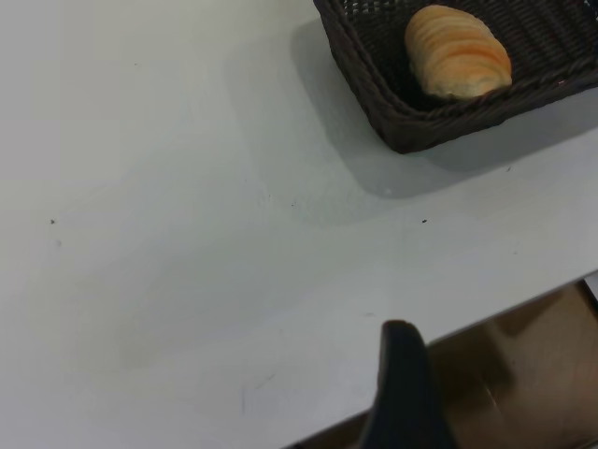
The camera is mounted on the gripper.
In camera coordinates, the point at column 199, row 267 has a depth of 44.9 centimetres.
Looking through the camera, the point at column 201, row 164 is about 48.8 centimetres away.
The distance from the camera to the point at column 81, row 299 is 43.9 centimetres.
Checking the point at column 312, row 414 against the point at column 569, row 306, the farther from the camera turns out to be the point at column 569, row 306.
